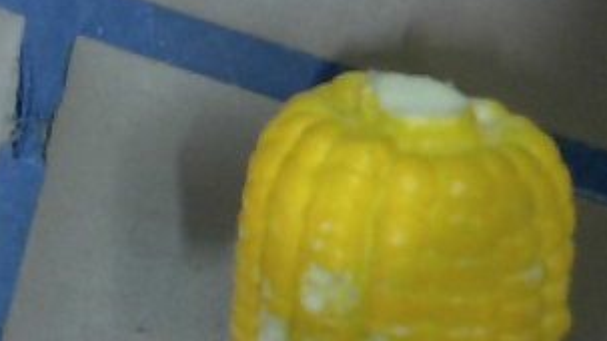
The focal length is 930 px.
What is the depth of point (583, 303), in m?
0.165
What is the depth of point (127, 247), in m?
0.175
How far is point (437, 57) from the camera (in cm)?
15.9
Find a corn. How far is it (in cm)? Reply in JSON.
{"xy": [403, 235], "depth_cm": 11.9}
